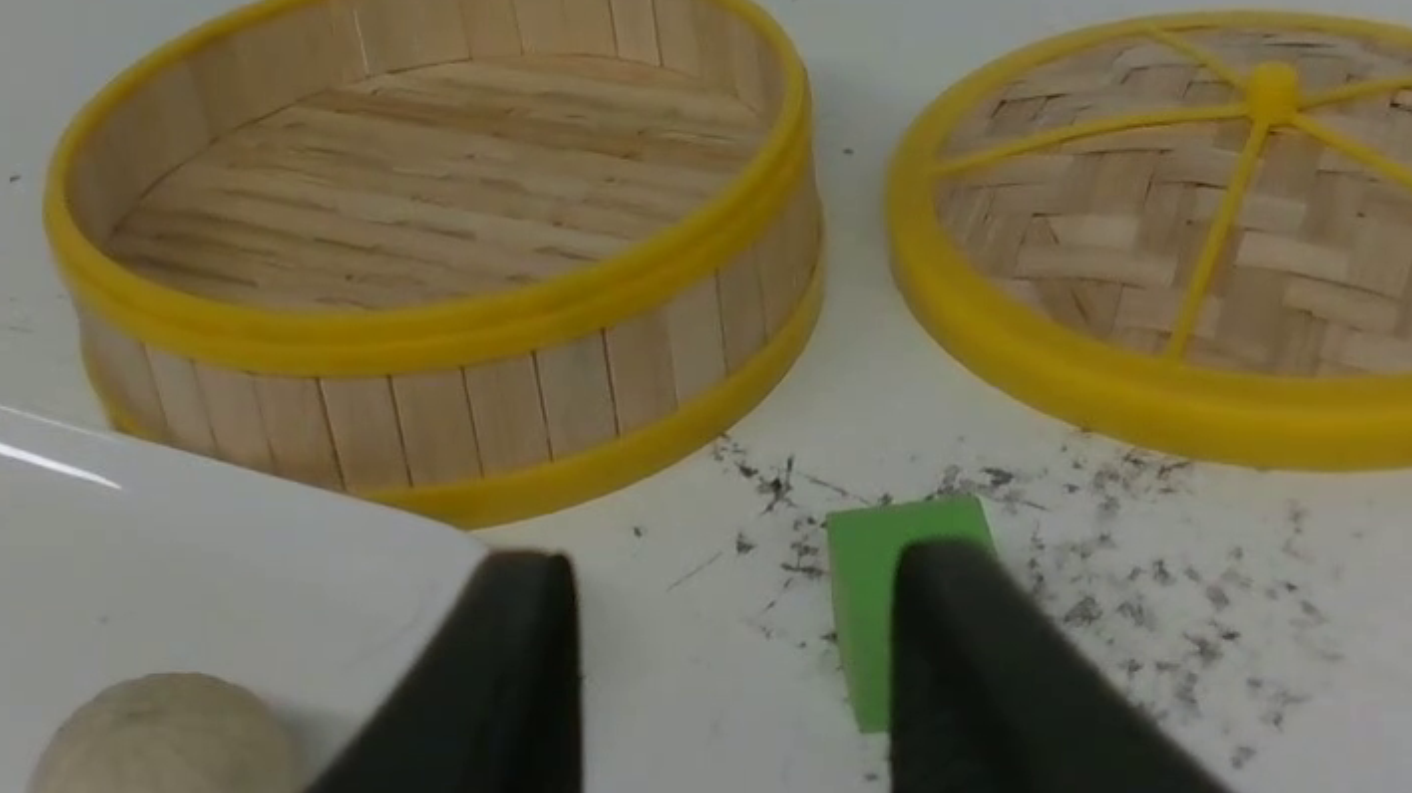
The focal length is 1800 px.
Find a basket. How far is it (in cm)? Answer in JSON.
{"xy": [433, 202], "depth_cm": 55.5}
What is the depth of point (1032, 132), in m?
0.549
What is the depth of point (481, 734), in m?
0.090
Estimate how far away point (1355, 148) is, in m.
0.503
